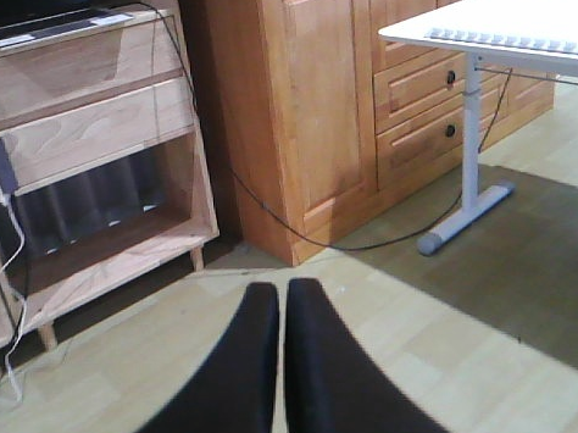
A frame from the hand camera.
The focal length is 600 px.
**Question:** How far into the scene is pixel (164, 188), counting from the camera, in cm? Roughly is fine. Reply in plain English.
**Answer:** From where the picture was taken, pixel (164, 188) is about 192 centimetres away.

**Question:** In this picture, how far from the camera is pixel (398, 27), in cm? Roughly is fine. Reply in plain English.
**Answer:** The distance from the camera to pixel (398, 27) is 153 centimetres.

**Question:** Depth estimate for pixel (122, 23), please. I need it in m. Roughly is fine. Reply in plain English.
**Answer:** Pixel (122, 23) is at a depth of 1.36 metres.

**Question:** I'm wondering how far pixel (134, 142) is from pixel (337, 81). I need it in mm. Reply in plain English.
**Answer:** The direct distance between pixel (337, 81) and pixel (134, 142) works out to 581 millimetres.

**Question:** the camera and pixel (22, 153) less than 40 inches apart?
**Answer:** no

